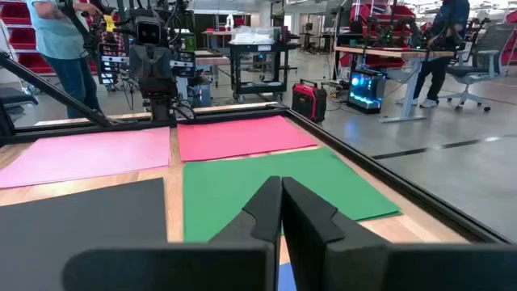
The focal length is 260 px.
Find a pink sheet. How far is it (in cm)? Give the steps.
Location: (223, 140)
Edges: (178, 143), (303, 132)
Size in the image = sqrt((303 - 178)**2 + (143 - 132)**2) = 125 px
Actual size ~ 31.7 cm
Depth = focal length * actual size / size in the image = 260 * 31.7 / 125 = 65.9 cm
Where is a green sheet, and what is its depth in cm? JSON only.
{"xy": [221, 182], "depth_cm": 45.7}
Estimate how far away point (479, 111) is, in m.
3.541
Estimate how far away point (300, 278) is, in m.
0.076
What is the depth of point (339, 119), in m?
3.279
